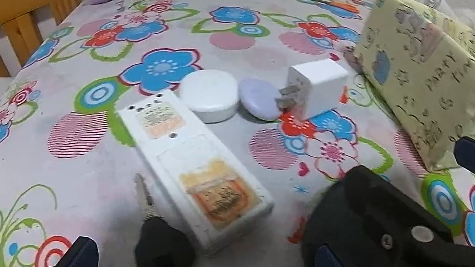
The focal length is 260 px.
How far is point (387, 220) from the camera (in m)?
0.07
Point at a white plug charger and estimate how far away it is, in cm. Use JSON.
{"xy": [315, 88], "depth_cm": 17.0}
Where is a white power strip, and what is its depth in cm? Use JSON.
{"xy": [198, 165], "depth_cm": 14.5}
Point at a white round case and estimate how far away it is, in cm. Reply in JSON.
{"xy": [209, 96], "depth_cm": 18.9}
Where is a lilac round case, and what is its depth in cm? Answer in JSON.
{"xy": [260, 99], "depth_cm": 18.5}
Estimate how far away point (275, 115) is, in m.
0.19
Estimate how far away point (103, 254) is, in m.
0.13
